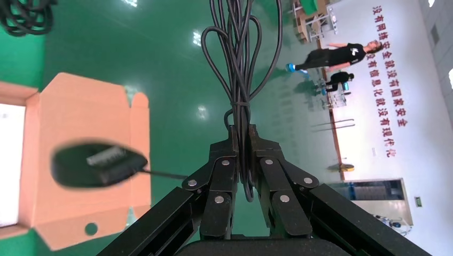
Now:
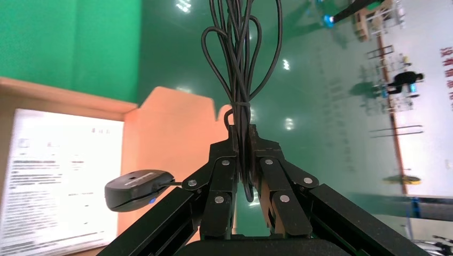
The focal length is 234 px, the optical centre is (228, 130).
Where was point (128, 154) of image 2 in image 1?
[28, 138]
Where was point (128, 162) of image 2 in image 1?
[29, 147]
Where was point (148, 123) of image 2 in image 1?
[51, 107]
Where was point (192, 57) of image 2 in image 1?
[108, 48]
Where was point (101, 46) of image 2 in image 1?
out of view
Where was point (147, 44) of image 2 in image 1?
[54, 32]
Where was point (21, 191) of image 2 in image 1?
out of view
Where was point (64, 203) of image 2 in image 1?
out of view
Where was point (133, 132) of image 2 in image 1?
[34, 116]
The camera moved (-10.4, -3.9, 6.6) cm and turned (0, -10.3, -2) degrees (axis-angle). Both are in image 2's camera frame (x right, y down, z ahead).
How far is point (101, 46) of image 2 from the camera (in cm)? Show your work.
Match in image 1: out of view, so can't triangulate
Estimated depth ≈ 42.0 cm
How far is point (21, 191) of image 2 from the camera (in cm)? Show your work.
Match in image 1: out of view, so can't triangulate
Estimated depth ≈ 31.1 cm
